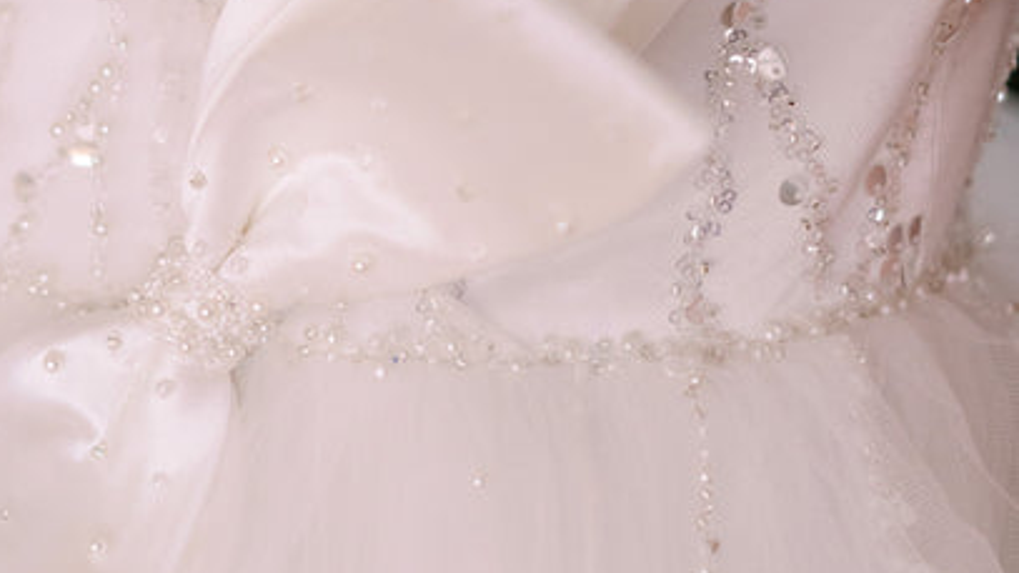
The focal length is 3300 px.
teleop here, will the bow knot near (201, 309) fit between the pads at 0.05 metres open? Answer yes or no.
Yes.

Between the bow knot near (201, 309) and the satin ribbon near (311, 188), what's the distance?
About 0.045 metres.

